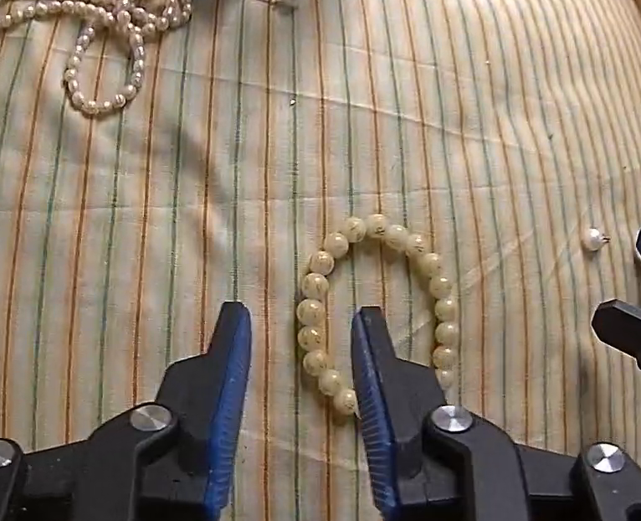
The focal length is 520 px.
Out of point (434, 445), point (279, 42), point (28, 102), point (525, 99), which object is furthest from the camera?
point (525, 99)

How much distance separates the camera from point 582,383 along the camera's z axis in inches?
7.13

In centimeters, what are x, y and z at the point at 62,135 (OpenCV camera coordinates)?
(-7.6, -3.5, 13.6)

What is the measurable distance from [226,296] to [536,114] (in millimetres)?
149

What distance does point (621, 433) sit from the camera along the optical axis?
7.26 inches

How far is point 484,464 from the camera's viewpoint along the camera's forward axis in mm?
72

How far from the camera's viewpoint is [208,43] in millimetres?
157

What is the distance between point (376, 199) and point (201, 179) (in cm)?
5.7

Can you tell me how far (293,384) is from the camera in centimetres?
14.8

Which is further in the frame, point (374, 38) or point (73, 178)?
point (374, 38)

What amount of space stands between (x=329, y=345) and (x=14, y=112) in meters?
0.118

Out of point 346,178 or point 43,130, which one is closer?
point 43,130

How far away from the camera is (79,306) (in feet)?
0.431

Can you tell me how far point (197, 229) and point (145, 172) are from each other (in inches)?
0.91

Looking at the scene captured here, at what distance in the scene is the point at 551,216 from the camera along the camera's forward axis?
0.623 ft

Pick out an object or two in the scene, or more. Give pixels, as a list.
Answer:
- pearl necklace (94, 13)
- cream bead bracelet (379, 306)

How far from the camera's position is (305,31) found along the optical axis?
171mm

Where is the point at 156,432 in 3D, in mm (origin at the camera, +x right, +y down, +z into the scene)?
(-25, 28, 76)
